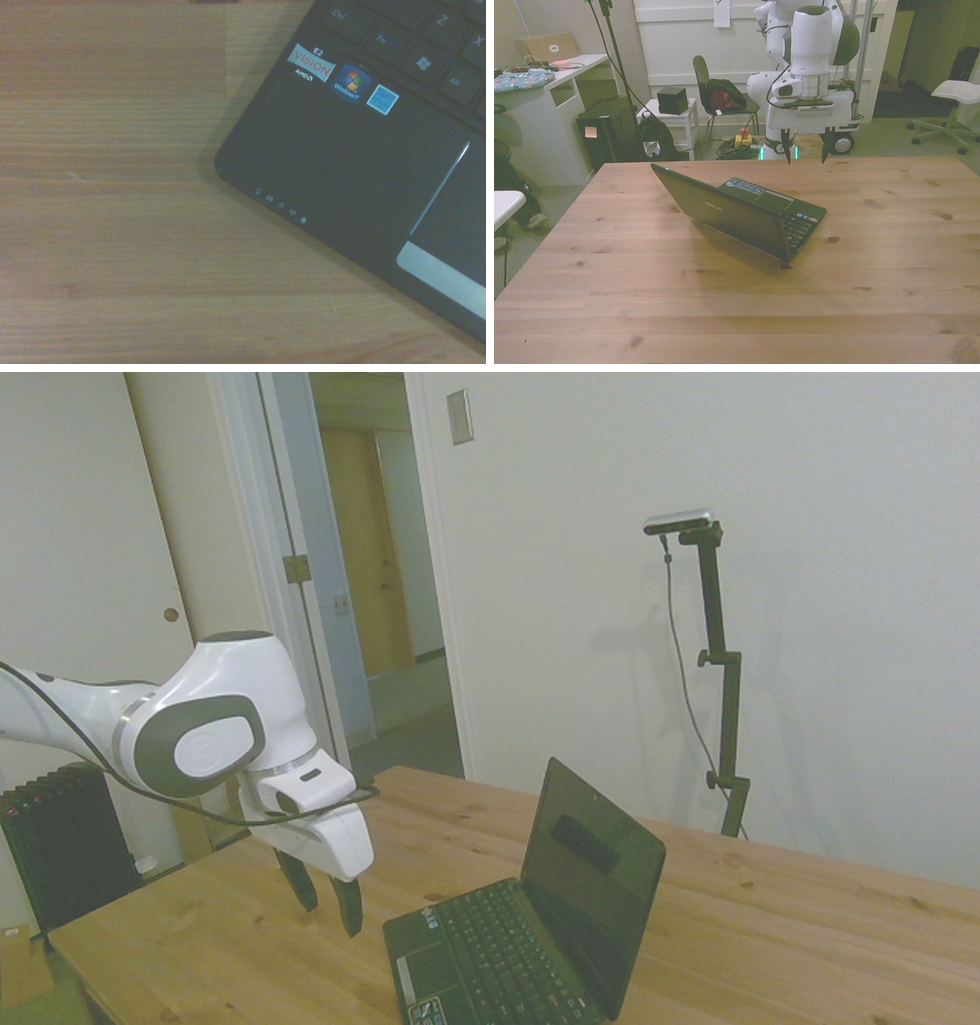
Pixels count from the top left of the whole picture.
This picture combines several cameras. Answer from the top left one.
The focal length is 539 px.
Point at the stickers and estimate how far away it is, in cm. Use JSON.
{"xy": [340, 76], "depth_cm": 23.7}
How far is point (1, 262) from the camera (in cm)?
24.1
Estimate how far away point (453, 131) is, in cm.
23.2
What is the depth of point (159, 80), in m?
0.25
